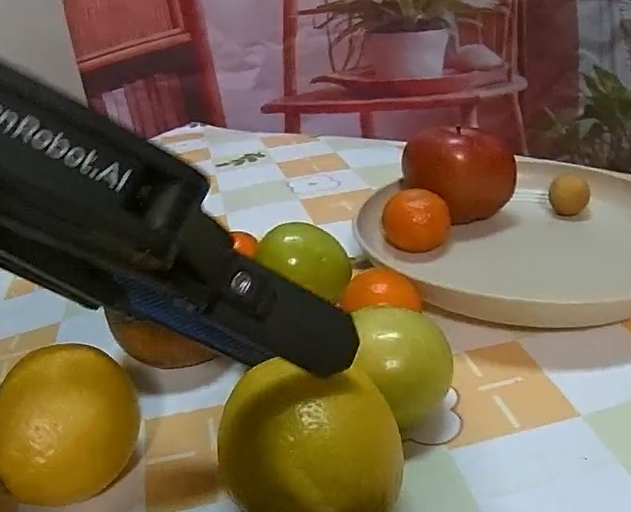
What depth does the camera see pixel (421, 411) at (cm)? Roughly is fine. around 20 cm
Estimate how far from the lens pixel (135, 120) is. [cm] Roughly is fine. around 95 cm
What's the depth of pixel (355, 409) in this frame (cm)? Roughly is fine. around 14 cm
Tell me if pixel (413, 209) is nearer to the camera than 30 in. yes
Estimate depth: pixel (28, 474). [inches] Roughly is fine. around 7 in
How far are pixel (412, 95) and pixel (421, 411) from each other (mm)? around 880 mm
